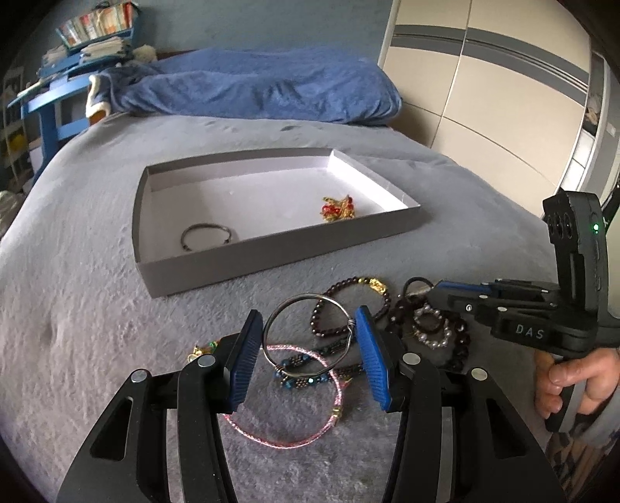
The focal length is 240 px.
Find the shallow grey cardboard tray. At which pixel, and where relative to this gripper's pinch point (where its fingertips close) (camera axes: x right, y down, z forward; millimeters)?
[271, 255], offset (-29, -35, 49)

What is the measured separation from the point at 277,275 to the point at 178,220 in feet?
0.408

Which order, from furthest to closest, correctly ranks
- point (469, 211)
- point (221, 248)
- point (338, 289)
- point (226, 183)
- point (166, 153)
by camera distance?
1. point (469, 211)
2. point (166, 153)
3. point (226, 183)
4. point (338, 289)
5. point (221, 248)

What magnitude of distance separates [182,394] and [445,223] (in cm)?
37.9

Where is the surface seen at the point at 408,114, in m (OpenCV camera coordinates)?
(0.732, -1.055, 1.449)

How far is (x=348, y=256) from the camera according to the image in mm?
222

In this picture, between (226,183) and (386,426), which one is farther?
(226,183)

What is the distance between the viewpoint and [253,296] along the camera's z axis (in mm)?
168

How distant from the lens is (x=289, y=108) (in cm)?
81.8

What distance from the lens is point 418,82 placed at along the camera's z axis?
1.263 meters

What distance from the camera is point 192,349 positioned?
5.02 inches

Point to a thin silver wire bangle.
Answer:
(310, 336)

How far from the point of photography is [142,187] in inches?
8.05

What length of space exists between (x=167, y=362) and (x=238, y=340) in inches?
2.79

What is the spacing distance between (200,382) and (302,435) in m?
0.075

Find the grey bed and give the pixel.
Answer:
(77, 309)

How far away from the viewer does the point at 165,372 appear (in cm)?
11.1

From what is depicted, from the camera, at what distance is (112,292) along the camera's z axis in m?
0.138

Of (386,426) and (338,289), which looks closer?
(386,426)

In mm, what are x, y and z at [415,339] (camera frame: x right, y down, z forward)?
(81, 64, 162)
